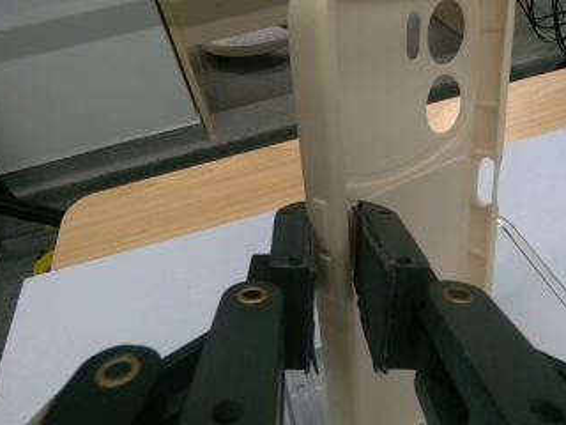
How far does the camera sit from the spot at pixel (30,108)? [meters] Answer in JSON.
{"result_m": 1.198}
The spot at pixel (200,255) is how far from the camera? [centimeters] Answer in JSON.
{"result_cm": 25.1}
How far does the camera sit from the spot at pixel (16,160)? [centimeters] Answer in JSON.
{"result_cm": 131.5}
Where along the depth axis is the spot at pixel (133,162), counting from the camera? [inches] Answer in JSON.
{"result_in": 52.7}
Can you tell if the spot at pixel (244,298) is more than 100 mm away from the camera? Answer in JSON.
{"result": false}
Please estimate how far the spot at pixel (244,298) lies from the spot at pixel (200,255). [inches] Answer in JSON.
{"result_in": 7.4}
